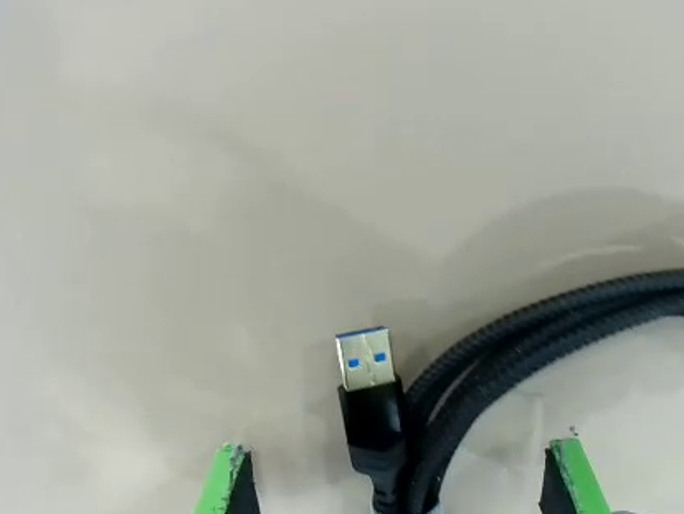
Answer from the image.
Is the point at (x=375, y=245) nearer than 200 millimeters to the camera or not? yes
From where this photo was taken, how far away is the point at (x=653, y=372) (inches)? around 5.4 inches
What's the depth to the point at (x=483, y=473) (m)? around 0.146 meters
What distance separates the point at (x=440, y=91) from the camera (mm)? around 121 millimeters
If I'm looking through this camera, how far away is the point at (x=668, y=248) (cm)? around 12.9 centimeters
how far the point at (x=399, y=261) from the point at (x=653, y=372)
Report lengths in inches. around 2.9 inches
